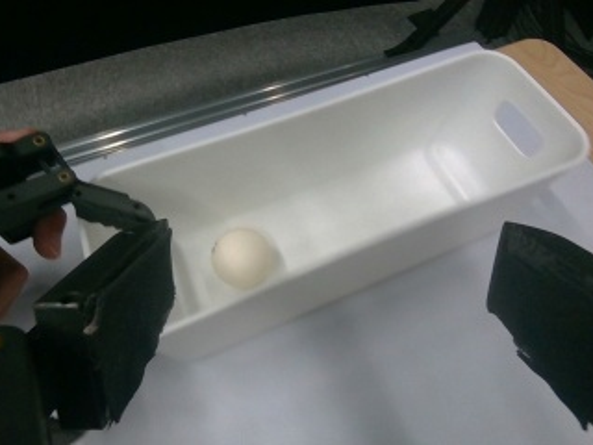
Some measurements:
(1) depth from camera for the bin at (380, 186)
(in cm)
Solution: roughly 32.5 centimetres
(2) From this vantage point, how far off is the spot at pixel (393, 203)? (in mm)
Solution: roughly 318 millimetres
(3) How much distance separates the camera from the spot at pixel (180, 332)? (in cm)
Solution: roughly 18.9 centimetres
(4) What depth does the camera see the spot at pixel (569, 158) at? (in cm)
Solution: roughly 23.2 centimetres
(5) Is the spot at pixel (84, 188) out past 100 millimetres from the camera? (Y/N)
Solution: Y
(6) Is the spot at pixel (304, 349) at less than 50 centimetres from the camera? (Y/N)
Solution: Y
